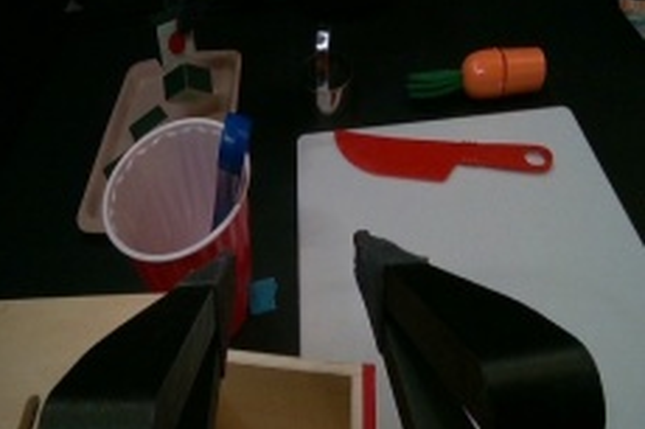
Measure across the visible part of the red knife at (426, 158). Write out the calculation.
Physical span ≈ 18.2 cm
Endpoints: (342, 152), (551, 167)
Span in pixels = √((551 − 342)² + (167 − 152)²) = 210 px
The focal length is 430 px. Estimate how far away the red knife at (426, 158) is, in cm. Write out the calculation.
Distance = focal length × physical span / span in pixels = 430 × 18.2 / 210 = 37.3 cm
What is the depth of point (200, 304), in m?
0.10
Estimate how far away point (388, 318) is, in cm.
12.5
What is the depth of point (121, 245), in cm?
25.5
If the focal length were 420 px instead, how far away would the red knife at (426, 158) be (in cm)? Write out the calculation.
Distance = focal length × physical span / span in pixels = 420 × 18.2 / 210 = 36.4 cm
